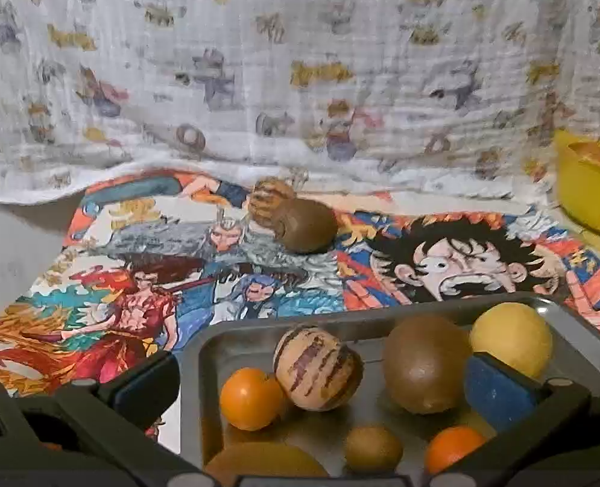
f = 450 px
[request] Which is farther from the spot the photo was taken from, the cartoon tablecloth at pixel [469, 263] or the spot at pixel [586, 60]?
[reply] the spot at pixel [586, 60]
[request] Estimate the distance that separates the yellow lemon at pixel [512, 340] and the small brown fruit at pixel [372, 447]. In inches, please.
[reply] 4.2 in
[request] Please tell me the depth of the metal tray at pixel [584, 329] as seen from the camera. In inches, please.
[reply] 11.6 in
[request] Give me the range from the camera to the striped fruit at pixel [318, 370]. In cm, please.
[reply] 23.0 cm
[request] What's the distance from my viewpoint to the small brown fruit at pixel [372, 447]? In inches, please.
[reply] 7.9 in
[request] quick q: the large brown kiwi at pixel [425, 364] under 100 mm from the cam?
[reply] nope
